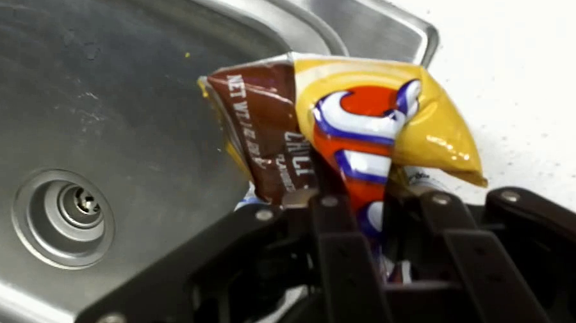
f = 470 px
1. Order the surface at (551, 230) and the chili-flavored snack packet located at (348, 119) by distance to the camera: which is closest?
I'd say the surface at (551, 230).
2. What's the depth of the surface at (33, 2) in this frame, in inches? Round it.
Close to 16 in.
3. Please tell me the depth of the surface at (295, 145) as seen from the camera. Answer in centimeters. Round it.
15 cm.
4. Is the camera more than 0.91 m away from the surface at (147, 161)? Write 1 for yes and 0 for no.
0
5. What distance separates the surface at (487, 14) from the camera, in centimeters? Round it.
25 cm, roughly.
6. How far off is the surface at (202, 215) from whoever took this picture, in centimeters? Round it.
46 cm.
